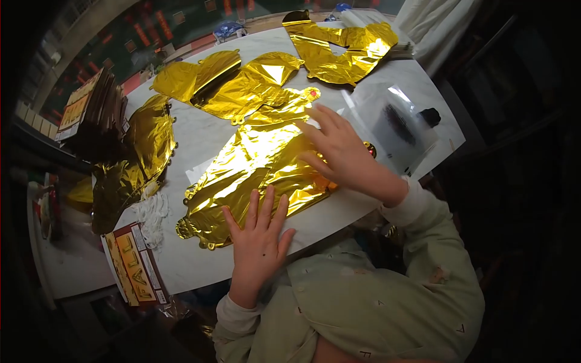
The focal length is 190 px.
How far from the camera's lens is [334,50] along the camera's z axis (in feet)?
1.484

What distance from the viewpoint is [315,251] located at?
49.9 centimetres

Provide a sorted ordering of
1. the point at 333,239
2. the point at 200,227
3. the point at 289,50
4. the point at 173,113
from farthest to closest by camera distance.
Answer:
the point at 333,239
the point at 289,50
the point at 173,113
the point at 200,227

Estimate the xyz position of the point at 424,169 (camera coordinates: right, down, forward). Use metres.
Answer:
(0.342, -0.014, 0.398)

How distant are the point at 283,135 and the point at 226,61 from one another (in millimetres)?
283

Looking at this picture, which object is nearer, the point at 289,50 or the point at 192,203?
the point at 192,203

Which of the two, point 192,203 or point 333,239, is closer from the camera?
point 192,203

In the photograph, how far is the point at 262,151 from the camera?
0.367 m

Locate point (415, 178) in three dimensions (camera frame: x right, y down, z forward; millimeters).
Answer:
(302, 7, 387)

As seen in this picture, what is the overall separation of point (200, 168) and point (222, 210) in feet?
0.328

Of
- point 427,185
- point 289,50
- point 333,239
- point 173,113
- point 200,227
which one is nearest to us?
point 200,227

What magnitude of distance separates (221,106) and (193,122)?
0.075 meters

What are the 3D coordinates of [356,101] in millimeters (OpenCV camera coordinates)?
(155, -182, 417)

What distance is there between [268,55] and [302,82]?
5.39 inches

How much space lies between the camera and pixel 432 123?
42.5 cm

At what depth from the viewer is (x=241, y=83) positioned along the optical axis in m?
0.400

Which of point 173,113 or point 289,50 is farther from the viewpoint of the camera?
point 289,50

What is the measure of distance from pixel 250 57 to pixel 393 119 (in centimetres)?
41.4

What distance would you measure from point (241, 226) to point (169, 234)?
16.5 cm

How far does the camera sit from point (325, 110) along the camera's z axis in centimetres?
30.9

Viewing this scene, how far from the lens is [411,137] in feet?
1.361

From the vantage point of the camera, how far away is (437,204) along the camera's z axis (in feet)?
0.896

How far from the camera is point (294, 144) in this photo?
378mm
